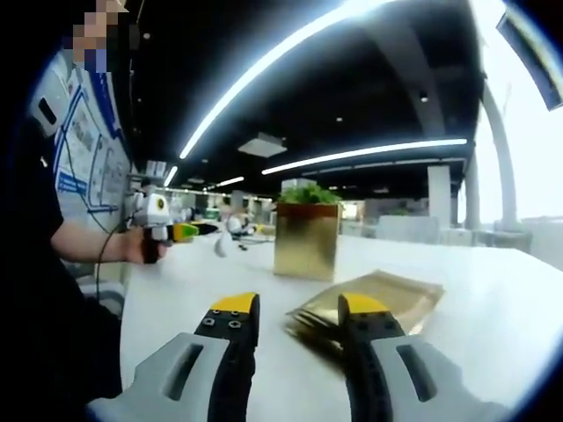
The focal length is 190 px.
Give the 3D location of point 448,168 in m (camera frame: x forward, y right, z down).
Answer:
(4.370, 4.860, -1.374)

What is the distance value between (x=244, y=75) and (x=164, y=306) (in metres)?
2.50

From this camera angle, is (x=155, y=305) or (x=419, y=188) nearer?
(x=155, y=305)

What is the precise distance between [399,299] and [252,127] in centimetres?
414.2

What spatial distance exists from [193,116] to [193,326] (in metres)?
4.14

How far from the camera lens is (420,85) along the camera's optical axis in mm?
1828

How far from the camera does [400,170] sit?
16.671 feet

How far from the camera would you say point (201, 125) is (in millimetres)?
3078

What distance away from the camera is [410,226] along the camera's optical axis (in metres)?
1.05

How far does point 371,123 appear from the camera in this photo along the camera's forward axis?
319.7 cm

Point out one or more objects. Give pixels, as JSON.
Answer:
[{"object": "tabletop", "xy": [493, 325]}]

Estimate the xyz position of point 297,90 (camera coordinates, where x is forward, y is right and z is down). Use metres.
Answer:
(2.543, 0.030, -1.929)

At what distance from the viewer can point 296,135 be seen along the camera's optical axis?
4021 mm

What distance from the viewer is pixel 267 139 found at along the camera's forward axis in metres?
4.03

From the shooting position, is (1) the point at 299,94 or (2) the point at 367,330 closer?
(2) the point at 367,330

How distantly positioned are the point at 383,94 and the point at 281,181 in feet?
12.40

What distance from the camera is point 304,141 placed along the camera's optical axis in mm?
4286

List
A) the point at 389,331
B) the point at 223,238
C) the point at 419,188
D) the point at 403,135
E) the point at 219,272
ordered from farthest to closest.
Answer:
the point at 419,188 → the point at 403,135 → the point at 223,238 → the point at 219,272 → the point at 389,331
